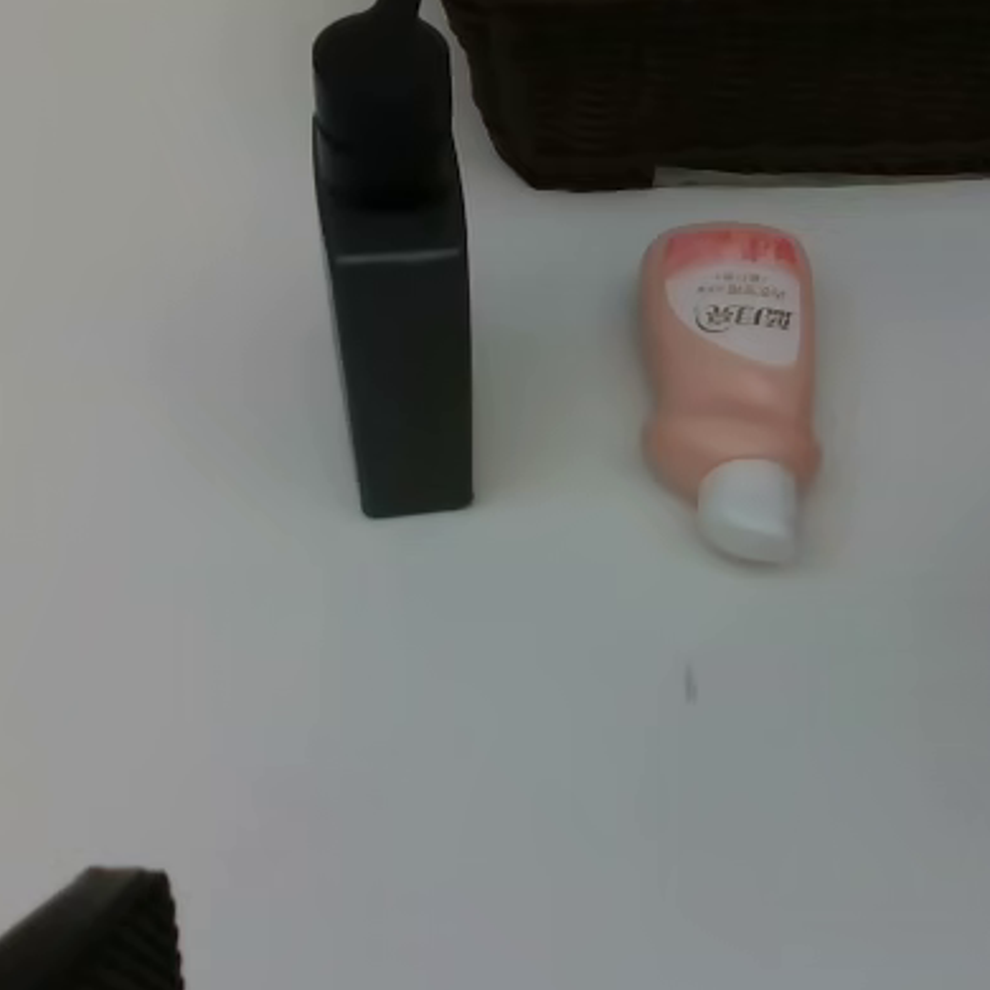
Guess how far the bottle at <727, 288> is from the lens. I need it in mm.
Somewhere near 467mm.
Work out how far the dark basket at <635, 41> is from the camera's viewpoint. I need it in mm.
Close to 471mm.
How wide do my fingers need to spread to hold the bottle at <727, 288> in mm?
Best guess: 45mm.
